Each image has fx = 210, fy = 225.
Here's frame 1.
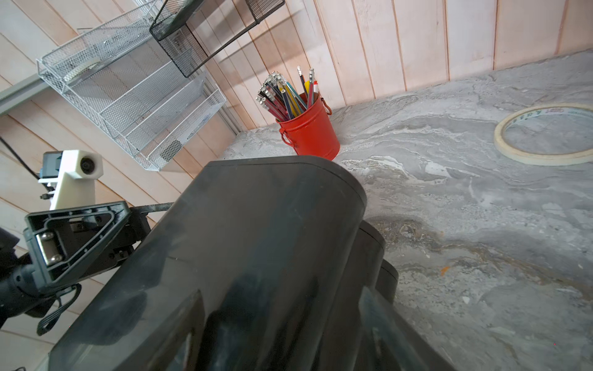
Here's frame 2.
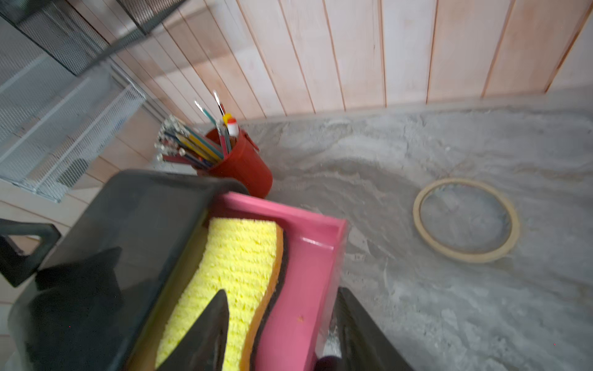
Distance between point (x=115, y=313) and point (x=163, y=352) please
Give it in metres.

In the real scene, point (x=115, y=313) and point (x=163, y=352) are separated by 0.043 m, point to point.

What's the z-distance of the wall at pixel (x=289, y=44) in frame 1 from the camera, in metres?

The distance from the camera to the wall at pixel (x=289, y=44) in frame 1 is 0.556 m.

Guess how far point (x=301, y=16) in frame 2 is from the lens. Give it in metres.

From the lens, point (x=301, y=16) in frame 2 is about 0.343 m away.

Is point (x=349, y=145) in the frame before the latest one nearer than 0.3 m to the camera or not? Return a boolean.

False

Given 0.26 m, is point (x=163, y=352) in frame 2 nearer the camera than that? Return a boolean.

True

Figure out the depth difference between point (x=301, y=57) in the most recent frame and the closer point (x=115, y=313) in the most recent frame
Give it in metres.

Depth-wise, point (x=301, y=57) in the most recent frame exceeds point (x=115, y=313) in the most recent frame by 0.250 m.

